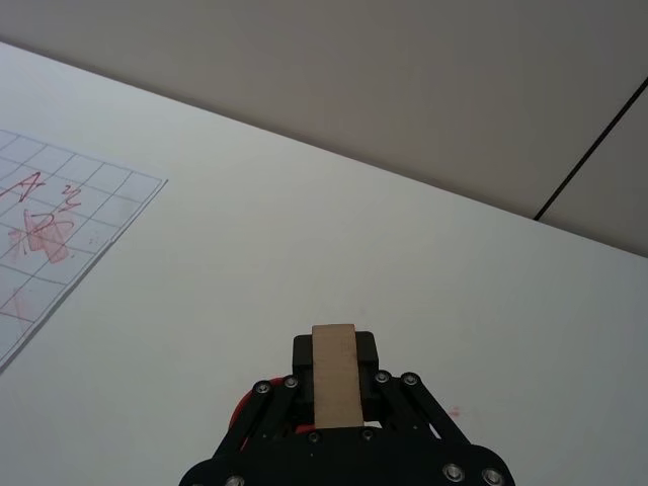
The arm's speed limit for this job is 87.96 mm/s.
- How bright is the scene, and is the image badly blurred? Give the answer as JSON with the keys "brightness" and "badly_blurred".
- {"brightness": "moderate", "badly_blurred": false}
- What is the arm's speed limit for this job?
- 87.96 mm/s
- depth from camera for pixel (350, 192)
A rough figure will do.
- ~369 mm.
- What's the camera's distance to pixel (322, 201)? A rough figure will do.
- ~359 mm.
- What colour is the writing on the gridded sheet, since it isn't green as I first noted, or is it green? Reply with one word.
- Red
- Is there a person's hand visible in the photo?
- No, there is no hand in view.
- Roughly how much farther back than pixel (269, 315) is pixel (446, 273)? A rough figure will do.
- ~45 mm.
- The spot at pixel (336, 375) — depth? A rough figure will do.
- ~148 mm.
